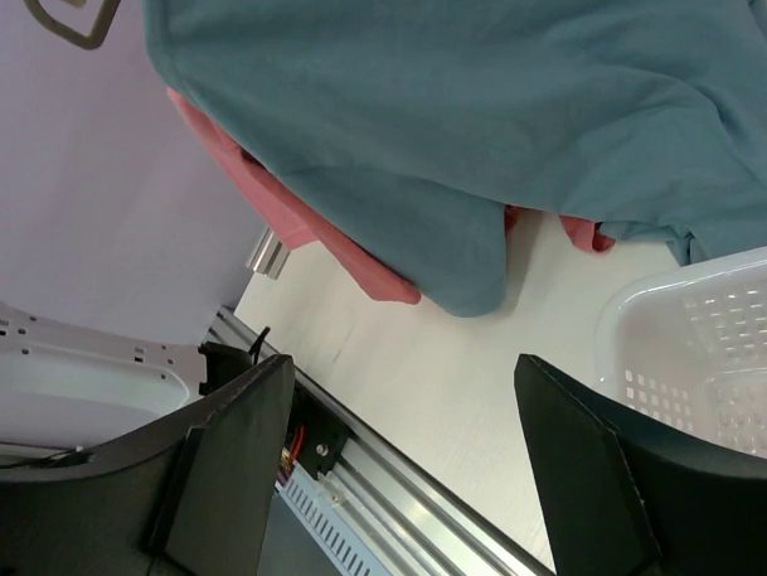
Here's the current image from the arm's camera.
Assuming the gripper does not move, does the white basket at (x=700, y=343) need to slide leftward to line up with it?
yes
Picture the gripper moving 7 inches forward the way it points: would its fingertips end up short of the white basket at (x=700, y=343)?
no
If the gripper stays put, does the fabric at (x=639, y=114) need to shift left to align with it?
yes
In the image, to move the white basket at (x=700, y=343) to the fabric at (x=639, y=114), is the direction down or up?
up
